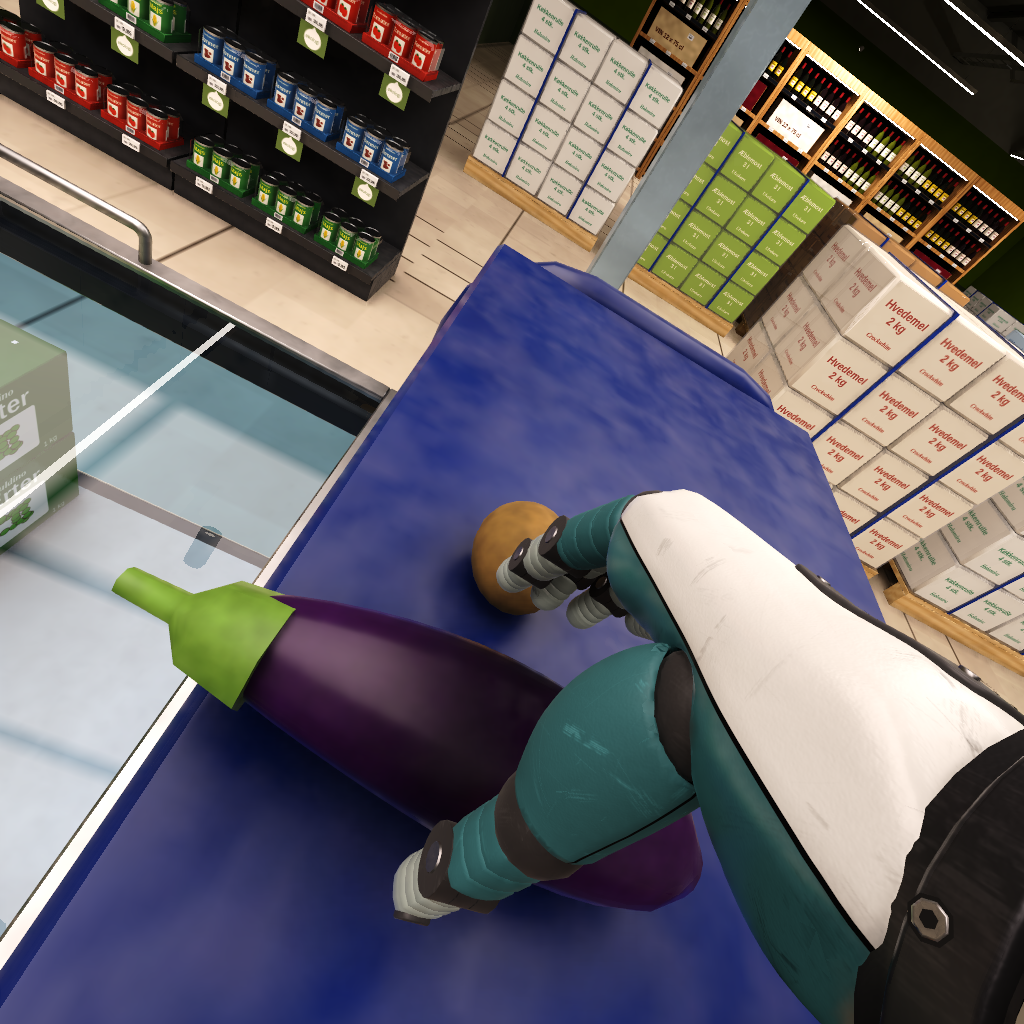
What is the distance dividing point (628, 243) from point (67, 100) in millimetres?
2359

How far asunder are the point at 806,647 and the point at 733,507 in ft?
1.404

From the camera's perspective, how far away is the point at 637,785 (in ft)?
0.302

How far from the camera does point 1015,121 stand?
10.394 metres

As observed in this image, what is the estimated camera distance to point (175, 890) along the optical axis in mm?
162

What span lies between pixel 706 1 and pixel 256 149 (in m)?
7.428

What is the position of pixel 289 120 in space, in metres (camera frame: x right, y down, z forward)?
(-0.850, -1.495, 2.107)

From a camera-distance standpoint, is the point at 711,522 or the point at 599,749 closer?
the point at 599,749

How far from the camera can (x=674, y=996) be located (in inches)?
8.17

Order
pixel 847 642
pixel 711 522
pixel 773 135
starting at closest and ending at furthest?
pixel 847 642
pixel 711 522
pixel 773 135

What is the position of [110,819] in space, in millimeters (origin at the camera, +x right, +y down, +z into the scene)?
(-122, 94, 168)

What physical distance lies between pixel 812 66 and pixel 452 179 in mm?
6201

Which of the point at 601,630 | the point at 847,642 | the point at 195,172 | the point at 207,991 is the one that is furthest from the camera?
the point at 195,172

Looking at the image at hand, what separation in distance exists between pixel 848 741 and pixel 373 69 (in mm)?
2929

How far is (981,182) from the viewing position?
7312 millimetres

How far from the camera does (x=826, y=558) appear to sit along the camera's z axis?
1.640ft

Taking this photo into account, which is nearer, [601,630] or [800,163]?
[601,630]

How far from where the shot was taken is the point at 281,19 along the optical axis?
7.246ft

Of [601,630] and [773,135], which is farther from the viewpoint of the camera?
[773,135]

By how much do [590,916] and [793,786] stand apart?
7.42 inches

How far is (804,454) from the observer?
64.4 cm

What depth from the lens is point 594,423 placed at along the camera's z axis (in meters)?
0.456

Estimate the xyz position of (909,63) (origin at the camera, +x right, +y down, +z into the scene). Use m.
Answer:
(7.309, -8.247, 10.143)
